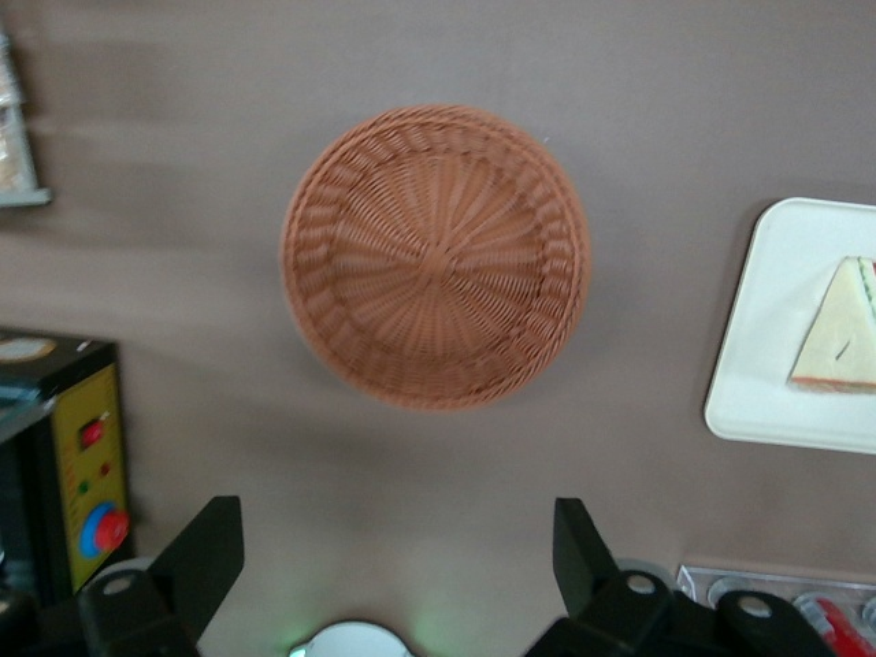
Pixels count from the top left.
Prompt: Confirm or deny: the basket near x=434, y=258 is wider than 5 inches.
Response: Yes.

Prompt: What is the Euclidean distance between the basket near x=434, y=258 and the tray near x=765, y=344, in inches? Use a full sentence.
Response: In the real scene, the basket near x=434, y=258 and the tray near x=765, y=344 are separated by 14.6 inches, point to point.

